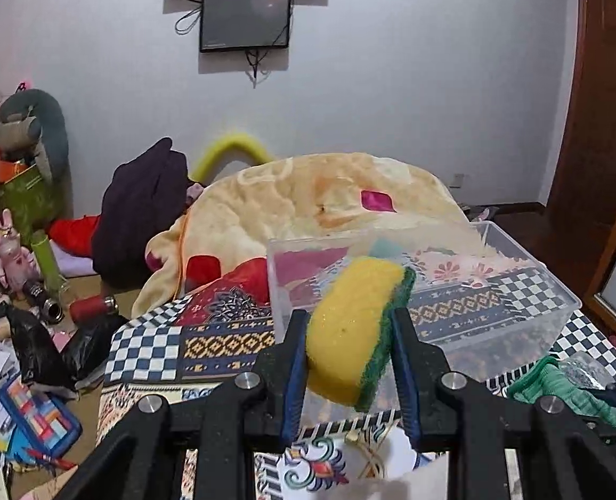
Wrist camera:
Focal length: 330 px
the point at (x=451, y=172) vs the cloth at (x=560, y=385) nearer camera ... The cloth at (x=560, y=385)
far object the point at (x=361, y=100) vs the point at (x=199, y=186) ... The point at (x=361, y=100)
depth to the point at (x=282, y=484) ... 18.4 centimeters
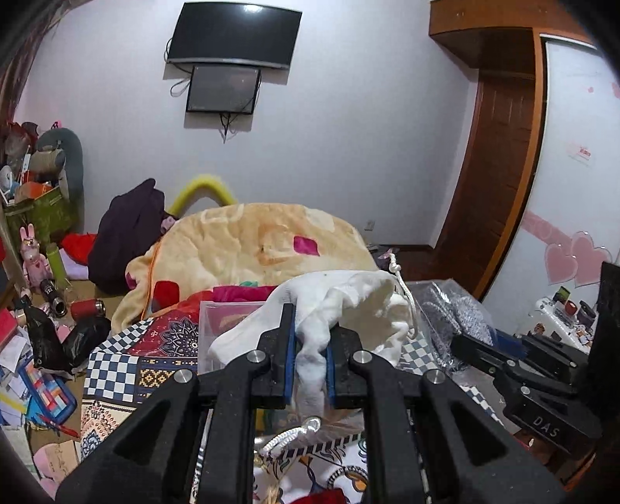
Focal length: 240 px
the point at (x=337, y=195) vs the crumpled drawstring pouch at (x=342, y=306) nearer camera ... The crumpled drawstring pouch at (x=342, y=306)
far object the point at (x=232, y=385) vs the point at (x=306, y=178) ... The point at (x=306, y=178)
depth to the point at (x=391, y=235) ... 207.5 centimeters
